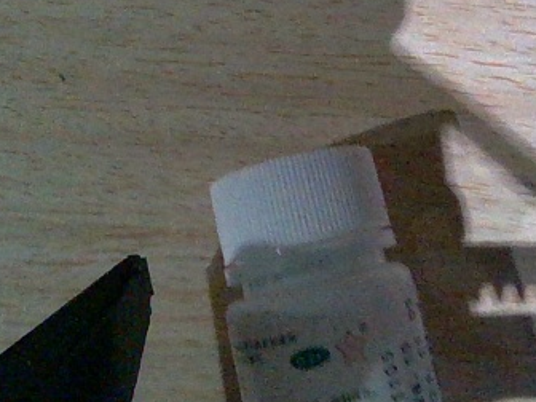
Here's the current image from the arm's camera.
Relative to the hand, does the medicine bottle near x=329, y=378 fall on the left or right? Left.
